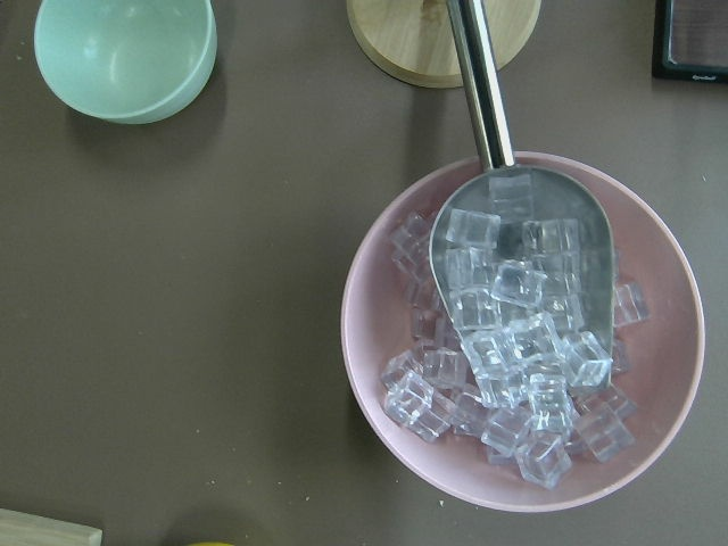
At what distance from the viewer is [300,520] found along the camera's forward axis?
38.9 centimetres

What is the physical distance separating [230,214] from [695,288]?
32.0 centimetres

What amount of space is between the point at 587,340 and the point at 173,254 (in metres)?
0.308

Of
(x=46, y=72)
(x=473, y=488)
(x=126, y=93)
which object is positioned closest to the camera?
(x=473, y=488)

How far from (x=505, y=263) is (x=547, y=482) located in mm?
128

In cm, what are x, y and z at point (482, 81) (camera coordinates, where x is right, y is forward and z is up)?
(6.2, 27.7, 10.0)

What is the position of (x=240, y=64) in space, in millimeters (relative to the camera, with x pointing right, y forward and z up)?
(-102, 428, 169)

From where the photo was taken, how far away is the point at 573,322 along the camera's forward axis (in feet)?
0.987

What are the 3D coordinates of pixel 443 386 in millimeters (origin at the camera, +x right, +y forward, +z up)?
(49, 334, -73)

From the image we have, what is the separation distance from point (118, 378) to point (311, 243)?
184mm

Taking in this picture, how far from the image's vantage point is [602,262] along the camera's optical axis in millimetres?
287

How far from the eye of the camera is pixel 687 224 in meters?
0.385

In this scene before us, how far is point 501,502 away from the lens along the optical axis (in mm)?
291

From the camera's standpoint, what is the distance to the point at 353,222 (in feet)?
1.336

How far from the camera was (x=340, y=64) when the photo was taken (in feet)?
1.380

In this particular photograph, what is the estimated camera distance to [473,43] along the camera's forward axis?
0.276 m

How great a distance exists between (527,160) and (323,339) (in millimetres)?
197

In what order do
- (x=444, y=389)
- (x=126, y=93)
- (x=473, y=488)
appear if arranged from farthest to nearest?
(x=126, y=93) → (x=444, y=389) → (x=473, y=488)

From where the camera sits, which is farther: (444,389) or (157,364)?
(157,364)

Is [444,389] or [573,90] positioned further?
[573,90]

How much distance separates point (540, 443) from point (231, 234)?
26.8cm

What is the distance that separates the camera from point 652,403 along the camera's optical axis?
1.008ft

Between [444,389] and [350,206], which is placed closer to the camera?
[444,389]
